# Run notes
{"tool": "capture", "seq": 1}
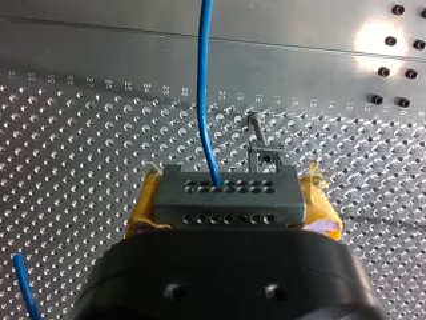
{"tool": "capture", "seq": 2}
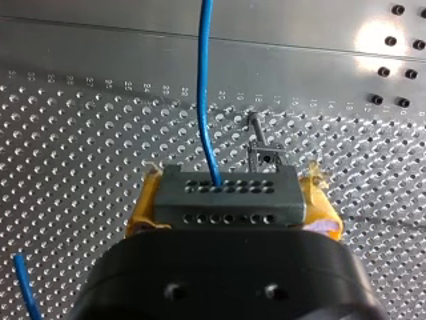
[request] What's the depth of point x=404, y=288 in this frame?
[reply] 0.518 m
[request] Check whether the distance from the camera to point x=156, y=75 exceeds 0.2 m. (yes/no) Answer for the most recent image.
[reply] yes
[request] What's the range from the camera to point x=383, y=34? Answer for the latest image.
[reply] 0.404 m
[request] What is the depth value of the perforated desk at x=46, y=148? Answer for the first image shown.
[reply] 0.455 m
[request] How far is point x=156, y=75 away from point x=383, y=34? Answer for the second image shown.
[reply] 0.238 m
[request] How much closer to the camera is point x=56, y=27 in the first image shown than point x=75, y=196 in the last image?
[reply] 0.068 m
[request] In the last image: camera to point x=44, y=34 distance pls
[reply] 0.411 m
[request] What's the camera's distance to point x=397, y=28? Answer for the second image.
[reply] 0.402 m
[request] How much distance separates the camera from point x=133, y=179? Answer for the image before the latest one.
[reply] 0.467 m
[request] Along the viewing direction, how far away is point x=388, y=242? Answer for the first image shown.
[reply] 0.495 m
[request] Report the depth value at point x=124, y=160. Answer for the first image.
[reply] 0.459 m
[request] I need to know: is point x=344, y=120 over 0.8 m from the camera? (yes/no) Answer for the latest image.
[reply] no
